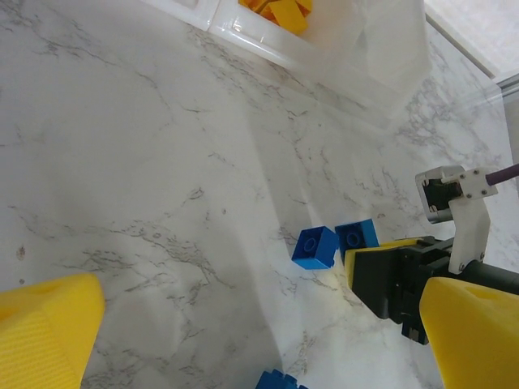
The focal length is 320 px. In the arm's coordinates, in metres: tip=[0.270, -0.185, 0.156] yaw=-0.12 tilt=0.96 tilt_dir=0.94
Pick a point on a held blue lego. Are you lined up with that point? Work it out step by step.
Held blue lego: at (357, 235)
Where the gripper would land, going straight down: (138, 286)
Error right in the image ≈ 0.179 m
Error up in the image ≈ 0.046 m
Image right, in the arm's axes = (cos(yaw), sin(yaw)) = (cos(-0.12), sin(-0.12)) = (0.993, -0.120)
Image up, in the arm's axes = (-sin(yaw), cos(yaw)) = (0.120, 0.993)
Move = error right × image right + error up × image up = 0.179 × (0.993, -0.120) + 0.046 × (0.120, 0.993) = (0.183, 0.024) m
Goal = tip + move = (0.270, -0.185) + (0.183, 0.024) = (0.453, -0.161) m
Length of the move = √(0.183² + 0.024²) = 0.185 m
Lined up (within 0.02 m)? 0.185 ≥ 0.02, so no
